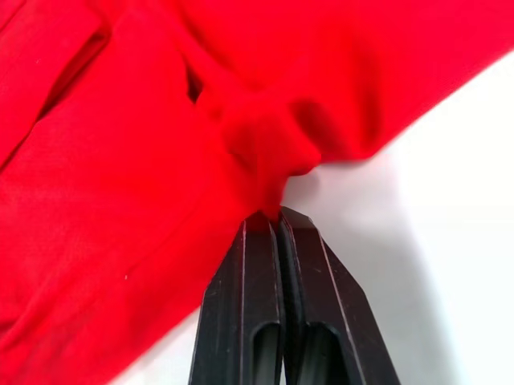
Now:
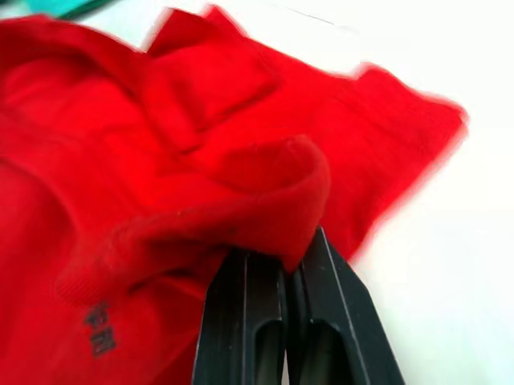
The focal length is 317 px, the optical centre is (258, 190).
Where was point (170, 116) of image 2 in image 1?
out of view
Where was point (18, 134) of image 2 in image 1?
out of view
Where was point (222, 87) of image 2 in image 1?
out of view
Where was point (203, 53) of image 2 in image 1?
out of view
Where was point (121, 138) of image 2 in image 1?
out of view
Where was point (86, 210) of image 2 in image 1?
out of view
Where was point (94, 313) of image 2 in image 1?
out of view
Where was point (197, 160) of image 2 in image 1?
out of view
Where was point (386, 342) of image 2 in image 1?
on the gripper
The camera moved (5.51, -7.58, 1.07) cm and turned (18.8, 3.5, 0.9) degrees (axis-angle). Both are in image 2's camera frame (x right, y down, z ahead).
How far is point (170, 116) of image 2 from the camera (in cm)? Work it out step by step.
Same point in image 1: out of view, so can't triangulate
Depth ≈ 15.3 cm
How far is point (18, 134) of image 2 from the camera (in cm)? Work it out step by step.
Same point in image 1: out of view, so can't triangulate
Depth ≈ 15.7 cm
